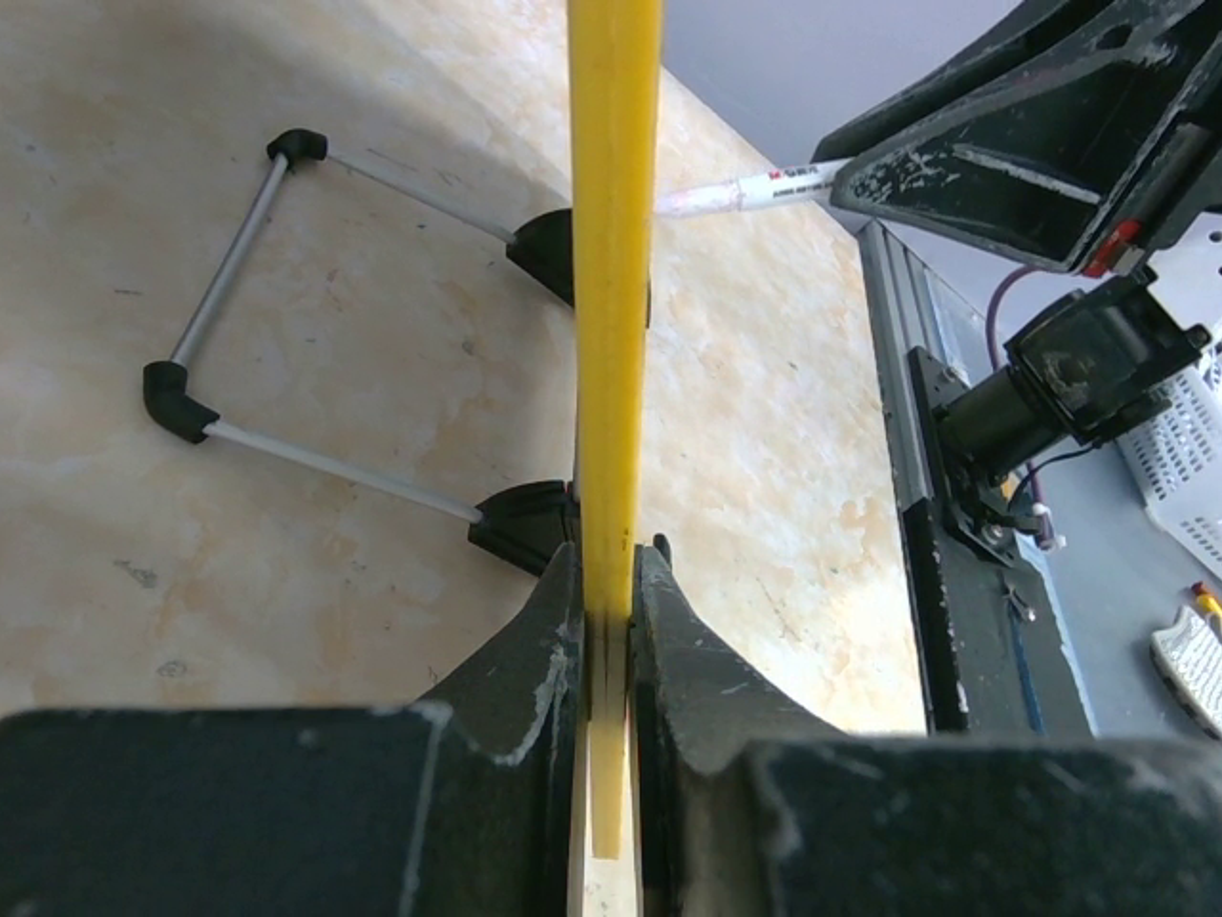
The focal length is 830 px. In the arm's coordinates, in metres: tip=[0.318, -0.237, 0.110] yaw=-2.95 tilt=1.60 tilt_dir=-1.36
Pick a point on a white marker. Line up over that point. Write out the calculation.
White marker: at (783, 186)
Where the gripper would land: (392, 760)
Offset right in the image ≈ 0.044 m
Offset up in the image ≈ 0.137 m
Image right, in the arm's axes = (cos(yaw), sin(yaw)) = (cos(-2.95), sin(-2.95)) = (-0.982, -0.190)
Image up, in the arm's axes = (-sin(yaw), cos(yaw)) = (0.190, -0.982)
Move = offset right × image right + offset up × image up = 0.044 × (-0.982, -0.190) + 0.137 × (0.190, -0.982) = (-0.017, -0.143) m
New position = tip + move = (0.318, -0.237) + (-0.017, -0.143) = (0.301, -0.380) m
Length of the move = √((-0.017)² + (-0.143)²) = 0.144 m
Lined up before moving (within 0.02 m)? 0.144 ≥ 0.02, so no
